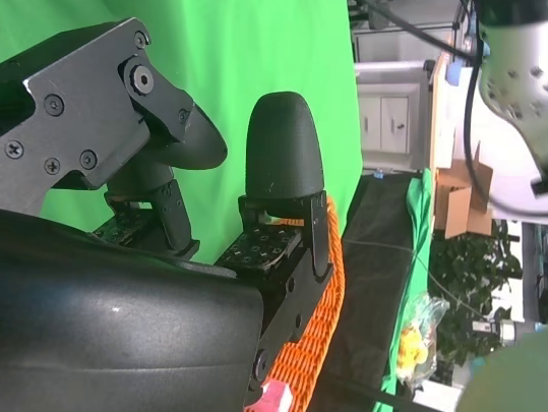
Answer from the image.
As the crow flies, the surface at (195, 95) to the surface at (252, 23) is 5 inches.
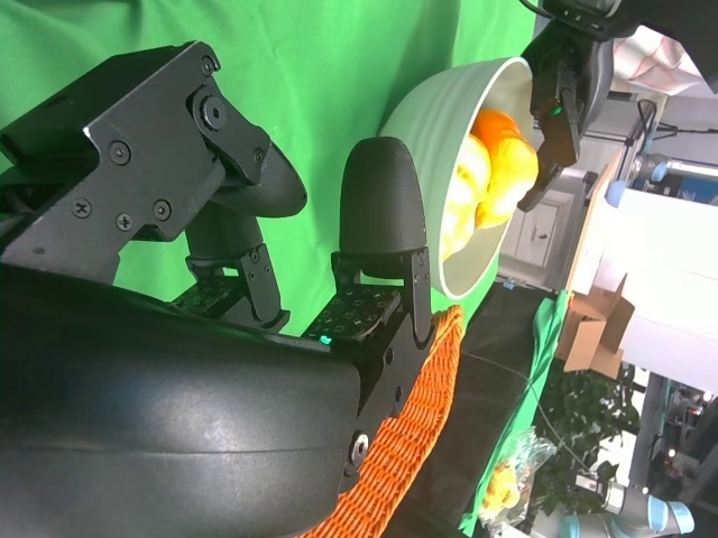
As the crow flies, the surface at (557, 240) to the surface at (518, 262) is 9 inches.
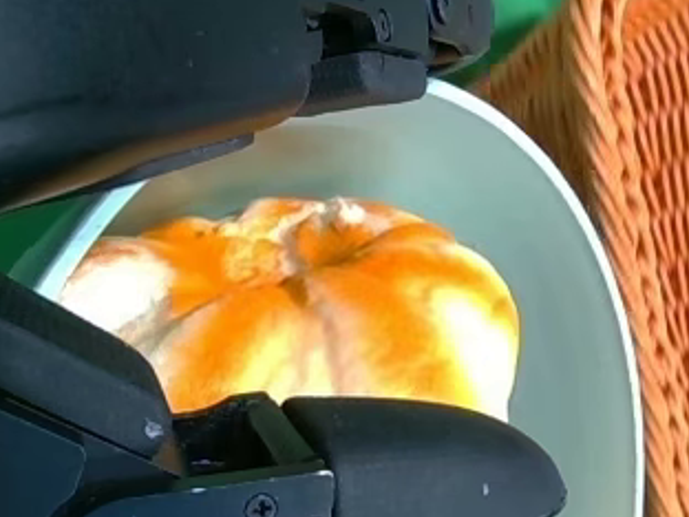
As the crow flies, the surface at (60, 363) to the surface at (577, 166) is 9 inches.
